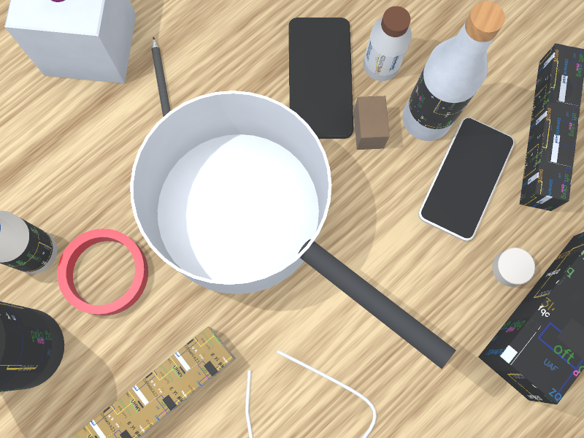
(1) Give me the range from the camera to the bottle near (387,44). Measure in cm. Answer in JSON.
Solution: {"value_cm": 70.1}
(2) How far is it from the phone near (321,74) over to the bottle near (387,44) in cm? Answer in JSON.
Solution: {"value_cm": 10.2}
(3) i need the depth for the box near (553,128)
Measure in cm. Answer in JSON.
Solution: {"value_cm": 71.9}
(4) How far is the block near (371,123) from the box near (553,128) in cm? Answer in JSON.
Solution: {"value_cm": 20.7}
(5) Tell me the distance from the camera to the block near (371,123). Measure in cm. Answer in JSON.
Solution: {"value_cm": 72.3}
